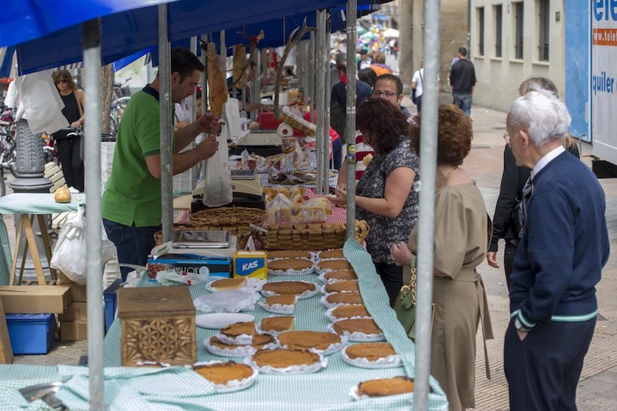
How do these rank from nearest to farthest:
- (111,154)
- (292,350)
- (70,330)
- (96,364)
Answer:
(96,364) → (292,350) → (70,330) → (111,154)

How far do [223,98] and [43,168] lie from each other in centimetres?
347

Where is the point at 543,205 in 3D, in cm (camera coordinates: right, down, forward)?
(84, 0, 311)

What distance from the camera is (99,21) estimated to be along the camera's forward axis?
7.72 feet

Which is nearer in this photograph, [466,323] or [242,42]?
[466,323]

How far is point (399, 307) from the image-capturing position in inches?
161

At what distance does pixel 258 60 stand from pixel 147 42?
1157cm

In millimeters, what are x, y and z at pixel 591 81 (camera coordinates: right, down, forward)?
(3032, -1323, 9312)

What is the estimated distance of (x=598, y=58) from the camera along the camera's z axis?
8.97 meters

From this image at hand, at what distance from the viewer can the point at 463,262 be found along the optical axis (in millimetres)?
3787

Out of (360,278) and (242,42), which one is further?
(242,42)

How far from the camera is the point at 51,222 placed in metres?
9.17

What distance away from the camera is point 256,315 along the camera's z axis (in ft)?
11.4

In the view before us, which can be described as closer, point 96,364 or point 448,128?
point 96,364

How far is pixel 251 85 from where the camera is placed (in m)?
14.7

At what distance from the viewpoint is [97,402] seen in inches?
96.7

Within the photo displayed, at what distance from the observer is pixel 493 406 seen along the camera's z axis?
498 centimetres

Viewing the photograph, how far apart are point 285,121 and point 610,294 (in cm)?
407

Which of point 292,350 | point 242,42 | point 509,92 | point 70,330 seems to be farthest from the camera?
point 509,92

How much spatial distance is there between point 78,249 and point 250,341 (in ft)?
11.9

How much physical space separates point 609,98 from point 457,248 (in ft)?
18.7

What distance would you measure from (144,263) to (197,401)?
253 cm

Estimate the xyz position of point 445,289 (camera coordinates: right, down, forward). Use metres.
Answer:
(0.60, 0.37, 3.83)
